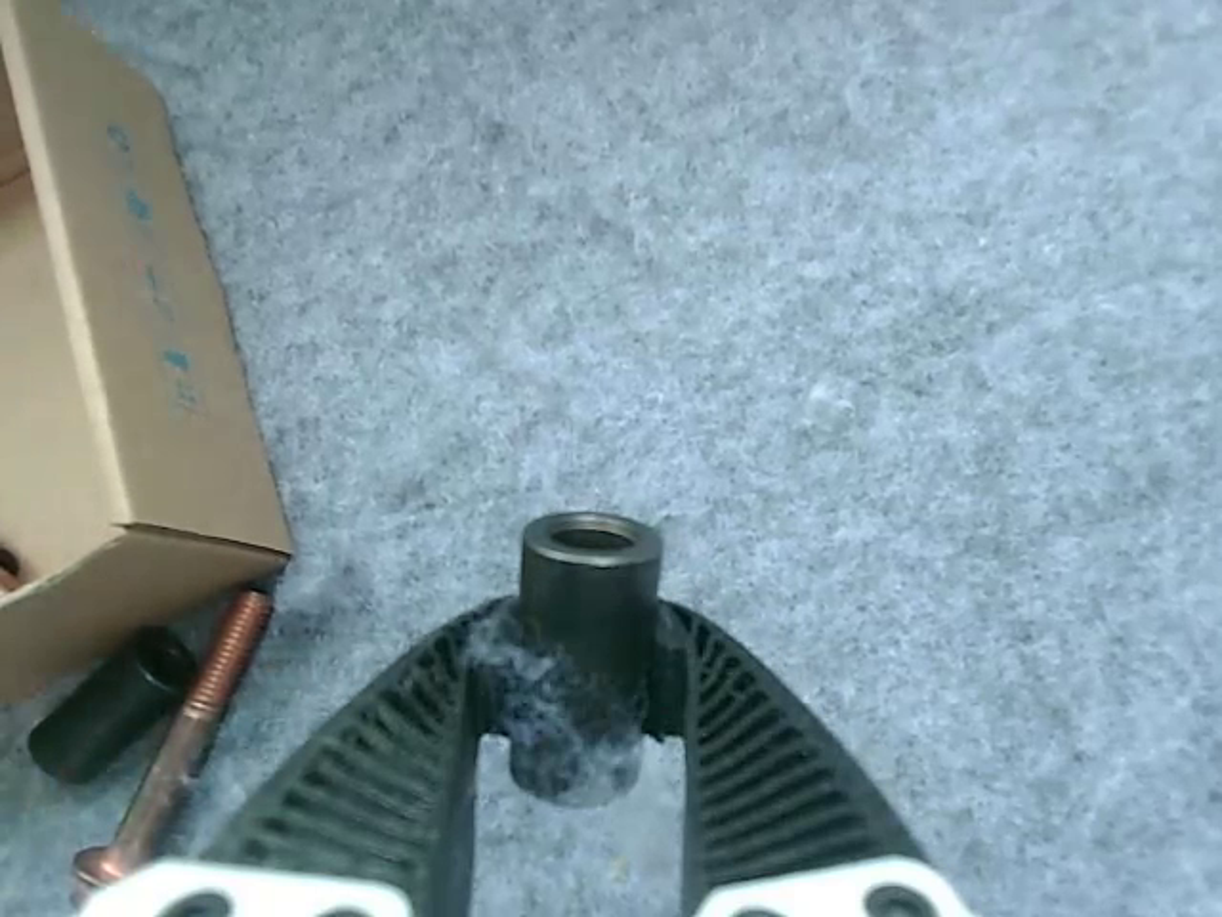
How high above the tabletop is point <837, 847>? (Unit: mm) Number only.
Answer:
90
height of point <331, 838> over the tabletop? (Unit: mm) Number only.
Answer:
102
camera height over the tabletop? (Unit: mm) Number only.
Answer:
180
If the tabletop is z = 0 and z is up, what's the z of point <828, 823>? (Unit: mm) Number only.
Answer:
88
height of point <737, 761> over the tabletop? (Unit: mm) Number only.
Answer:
82
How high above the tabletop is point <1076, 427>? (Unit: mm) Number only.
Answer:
0
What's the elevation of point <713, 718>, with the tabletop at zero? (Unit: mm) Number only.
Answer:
77
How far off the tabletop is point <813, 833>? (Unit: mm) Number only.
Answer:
89
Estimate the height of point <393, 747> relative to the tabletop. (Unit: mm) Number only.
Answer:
91
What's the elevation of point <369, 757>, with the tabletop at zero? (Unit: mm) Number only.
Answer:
93
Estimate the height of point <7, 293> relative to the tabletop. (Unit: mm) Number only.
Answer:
0
